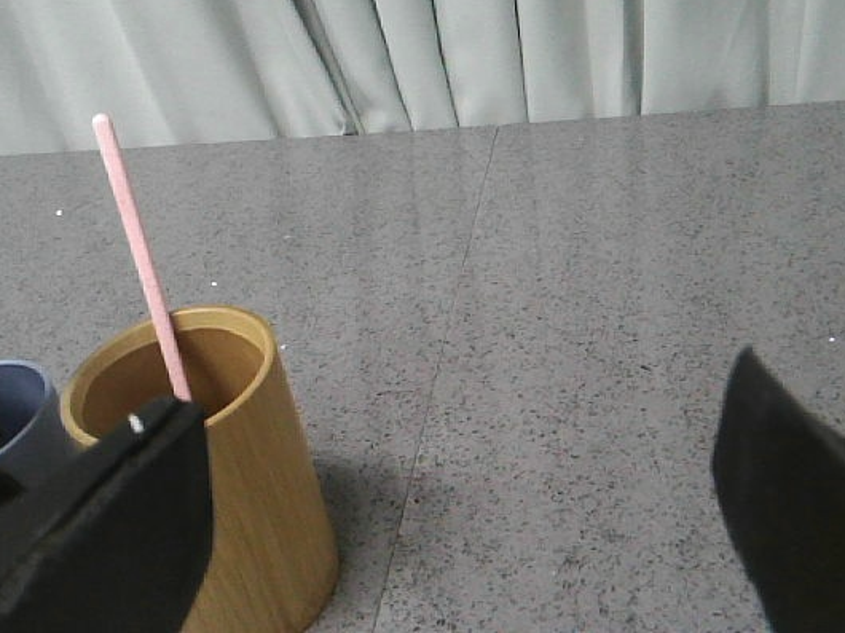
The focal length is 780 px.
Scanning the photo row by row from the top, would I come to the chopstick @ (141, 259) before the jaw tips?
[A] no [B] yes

B

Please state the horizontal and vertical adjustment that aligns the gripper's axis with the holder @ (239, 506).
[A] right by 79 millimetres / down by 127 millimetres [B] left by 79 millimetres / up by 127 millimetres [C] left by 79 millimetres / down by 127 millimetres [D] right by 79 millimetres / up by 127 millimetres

C

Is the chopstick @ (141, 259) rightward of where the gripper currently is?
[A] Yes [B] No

B

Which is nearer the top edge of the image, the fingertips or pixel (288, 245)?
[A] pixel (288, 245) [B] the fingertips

A

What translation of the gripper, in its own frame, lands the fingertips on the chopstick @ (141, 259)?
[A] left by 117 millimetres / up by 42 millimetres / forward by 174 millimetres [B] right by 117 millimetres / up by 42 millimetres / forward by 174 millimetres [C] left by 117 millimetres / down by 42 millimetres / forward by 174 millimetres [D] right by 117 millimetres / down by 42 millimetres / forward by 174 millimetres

C

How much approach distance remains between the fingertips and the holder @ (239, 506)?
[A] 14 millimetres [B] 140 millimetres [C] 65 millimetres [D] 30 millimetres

B

